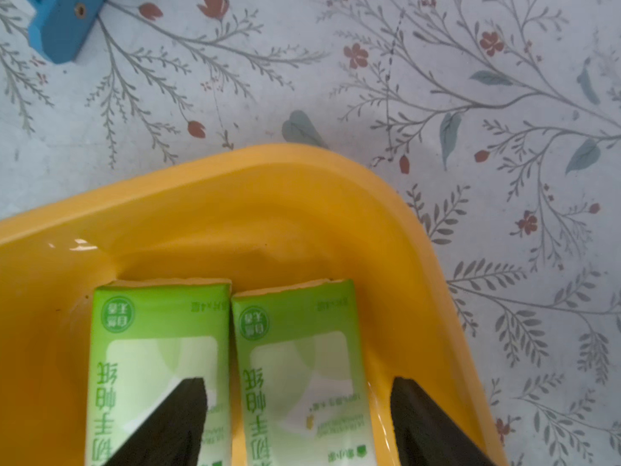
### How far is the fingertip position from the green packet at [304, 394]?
0.9 in

